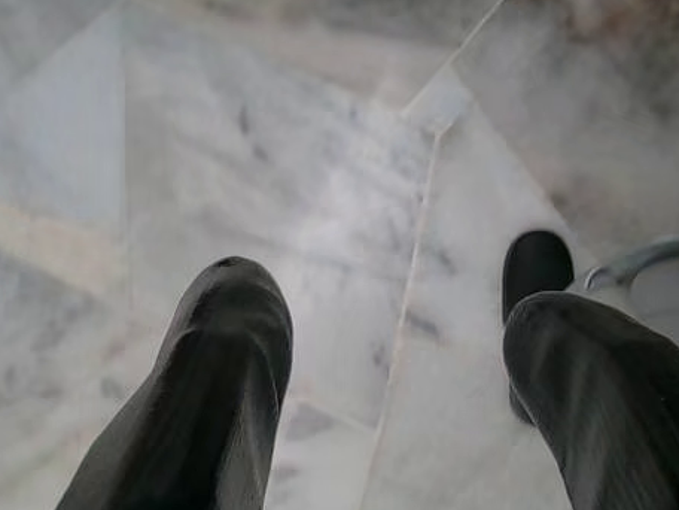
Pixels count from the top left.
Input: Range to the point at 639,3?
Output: 25.3 in
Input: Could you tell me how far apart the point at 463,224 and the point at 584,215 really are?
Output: 5.0 in
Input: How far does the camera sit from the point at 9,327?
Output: 28.2 in
